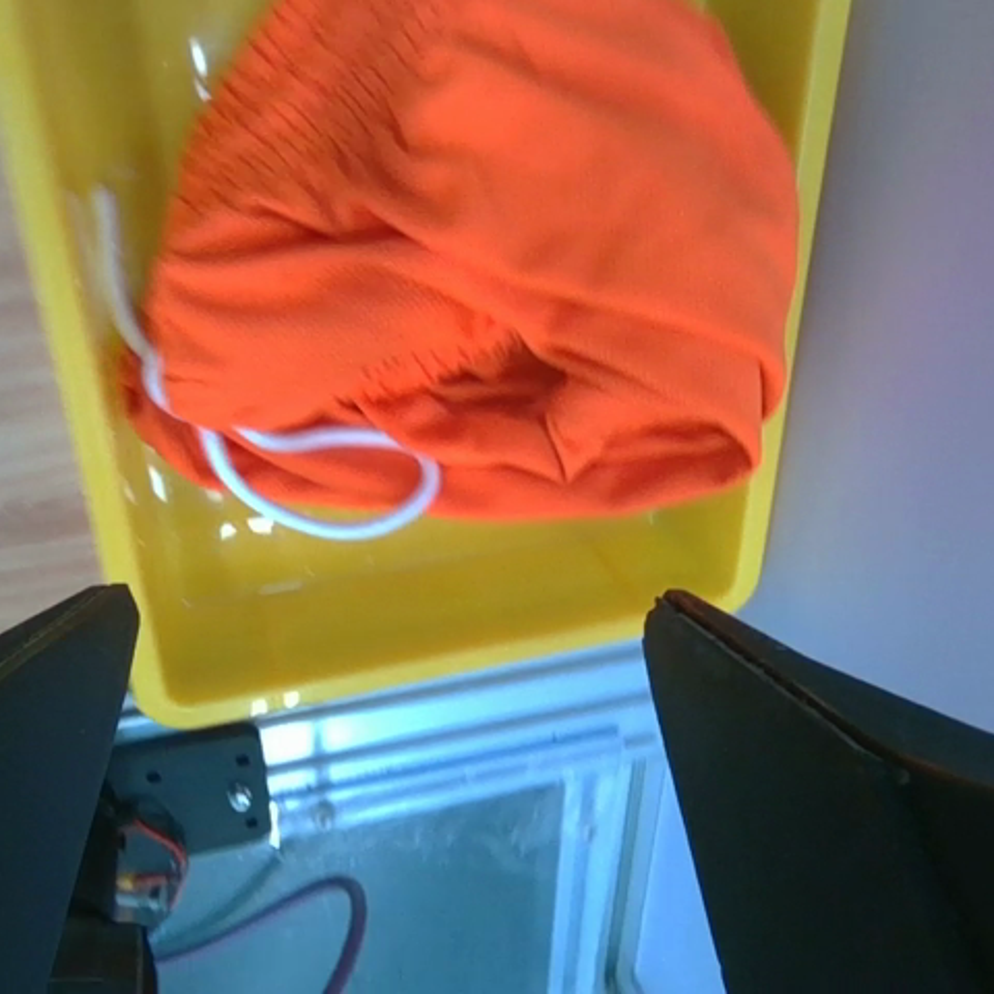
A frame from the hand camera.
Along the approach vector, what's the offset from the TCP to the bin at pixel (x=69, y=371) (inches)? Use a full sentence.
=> Looking down the gripper's axis, the fingertips are behind the bin at pixel (x=69, y=371) by 4.3in.
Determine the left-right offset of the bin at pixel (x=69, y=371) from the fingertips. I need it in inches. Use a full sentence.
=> The left/right gap between the gripper fingers and the bin at pixel (x=69, y=371) measures 3.6in left.
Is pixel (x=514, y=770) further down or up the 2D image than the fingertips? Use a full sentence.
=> Pixel (x=514, y=770) is further down in the 2D image.
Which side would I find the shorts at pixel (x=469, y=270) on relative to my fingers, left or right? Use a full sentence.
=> Aligning the TCP with the shorts at pixel (x=469, y=270) requires a shift to the right.
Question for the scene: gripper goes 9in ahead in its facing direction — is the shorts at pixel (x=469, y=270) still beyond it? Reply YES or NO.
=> NO
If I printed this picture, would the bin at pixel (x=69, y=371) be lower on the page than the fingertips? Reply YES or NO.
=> NO.
